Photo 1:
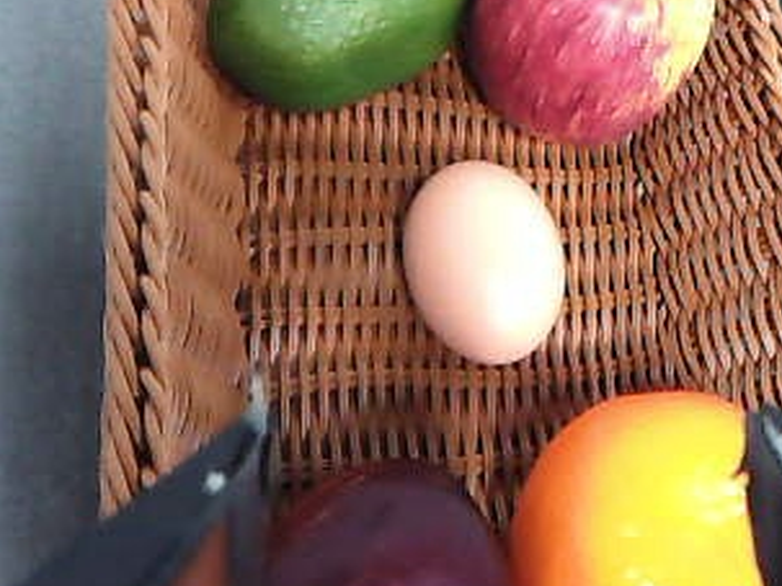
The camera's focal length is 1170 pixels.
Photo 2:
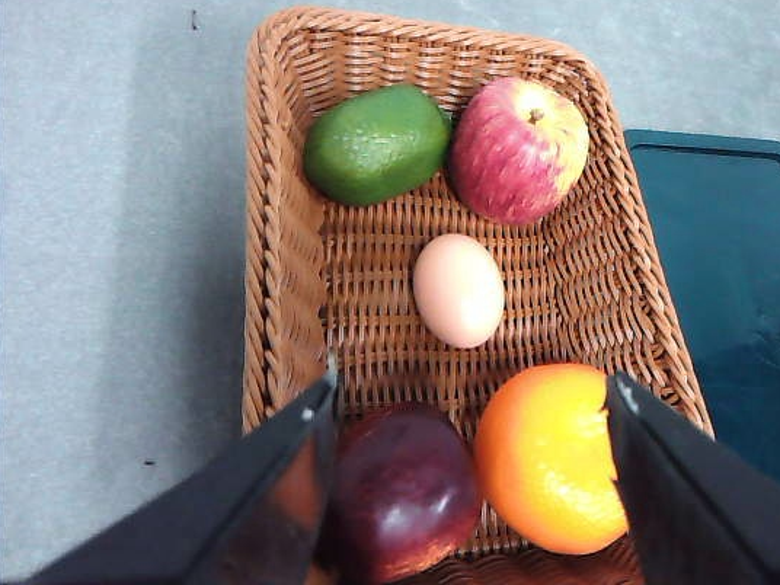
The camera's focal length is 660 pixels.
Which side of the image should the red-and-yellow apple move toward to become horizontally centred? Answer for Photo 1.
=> left
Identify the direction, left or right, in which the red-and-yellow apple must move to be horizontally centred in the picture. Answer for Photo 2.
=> left
